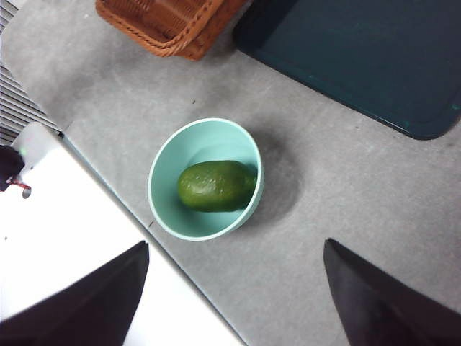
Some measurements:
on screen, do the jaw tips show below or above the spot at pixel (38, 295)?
above
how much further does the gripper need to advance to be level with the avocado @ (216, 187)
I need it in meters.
approx. 0.17 m
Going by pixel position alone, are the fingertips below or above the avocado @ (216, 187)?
below
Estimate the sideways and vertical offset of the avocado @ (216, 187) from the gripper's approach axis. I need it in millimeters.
left 19 mm, down 51 mm
